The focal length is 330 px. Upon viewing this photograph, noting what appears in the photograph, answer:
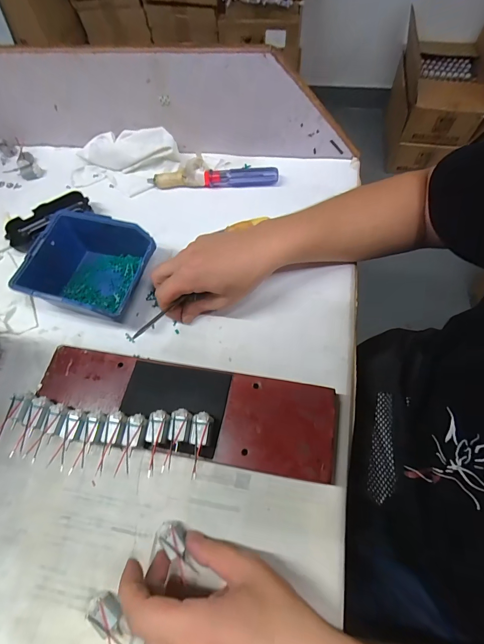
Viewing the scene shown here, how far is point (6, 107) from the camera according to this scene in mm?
474

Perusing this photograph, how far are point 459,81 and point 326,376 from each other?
1700mm

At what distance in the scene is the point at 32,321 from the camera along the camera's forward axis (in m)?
0.394

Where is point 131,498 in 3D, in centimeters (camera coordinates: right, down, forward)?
(-10.3, 16.5, 30.8)

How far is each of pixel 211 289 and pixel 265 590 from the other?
24.5cm

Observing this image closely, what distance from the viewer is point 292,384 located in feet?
1.036

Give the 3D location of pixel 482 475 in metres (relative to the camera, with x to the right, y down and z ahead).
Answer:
(0.203, 0.130, 0.278)

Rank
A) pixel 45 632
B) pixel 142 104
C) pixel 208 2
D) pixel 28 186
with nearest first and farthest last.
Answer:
pixel 45 632 < pixel 142 104 < pixel 28 186 < pixel 208 2

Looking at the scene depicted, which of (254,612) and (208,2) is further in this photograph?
(208,2)

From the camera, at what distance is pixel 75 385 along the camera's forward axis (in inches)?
13.03

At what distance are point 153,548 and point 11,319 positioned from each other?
0.996ft

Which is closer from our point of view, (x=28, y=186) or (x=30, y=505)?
(x=30, y=505)

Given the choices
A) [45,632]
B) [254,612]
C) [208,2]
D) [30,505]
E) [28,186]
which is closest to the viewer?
[254,612]

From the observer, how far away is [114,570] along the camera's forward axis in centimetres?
28.2

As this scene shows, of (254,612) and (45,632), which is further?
(45,632)

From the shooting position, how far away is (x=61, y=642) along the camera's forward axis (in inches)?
10.42

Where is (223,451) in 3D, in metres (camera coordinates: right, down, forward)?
(-0.016, 0.117, 0.295)

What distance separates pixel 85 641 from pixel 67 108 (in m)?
0.610

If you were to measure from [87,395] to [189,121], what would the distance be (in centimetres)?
38.6

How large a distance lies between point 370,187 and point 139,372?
32.8 centimetres

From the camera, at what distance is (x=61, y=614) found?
27.3cm

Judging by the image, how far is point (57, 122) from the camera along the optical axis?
488 mm

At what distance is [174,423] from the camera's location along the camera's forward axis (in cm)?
29.3
